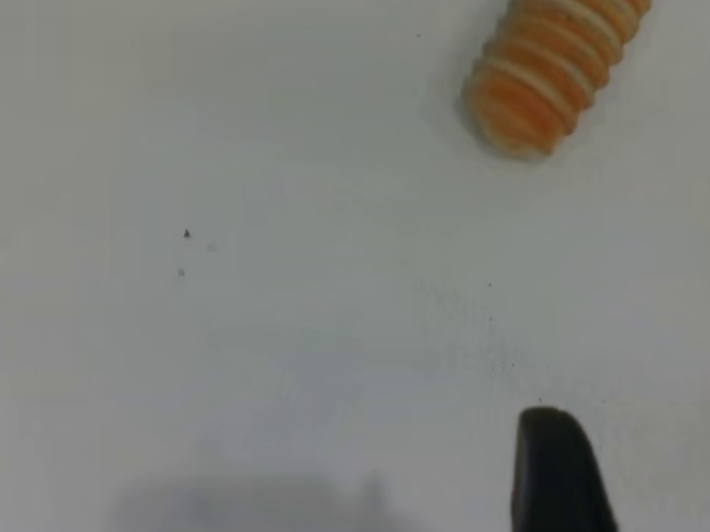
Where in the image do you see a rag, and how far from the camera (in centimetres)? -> I don't see a rag.
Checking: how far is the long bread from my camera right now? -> Around 46.7 cm
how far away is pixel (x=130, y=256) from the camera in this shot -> Around 46.6 cm
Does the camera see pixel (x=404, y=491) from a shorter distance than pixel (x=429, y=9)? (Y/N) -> Y
